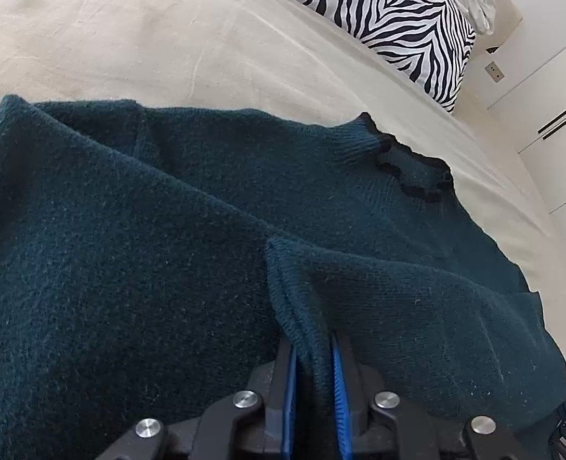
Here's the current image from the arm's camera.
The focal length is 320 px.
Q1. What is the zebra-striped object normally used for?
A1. Resting your head on

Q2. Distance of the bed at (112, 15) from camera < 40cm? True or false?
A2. true

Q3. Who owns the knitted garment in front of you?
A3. I can't tell from the photo.

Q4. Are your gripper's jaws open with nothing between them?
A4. No, fabric is between them.

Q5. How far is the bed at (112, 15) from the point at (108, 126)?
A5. 12.8cm

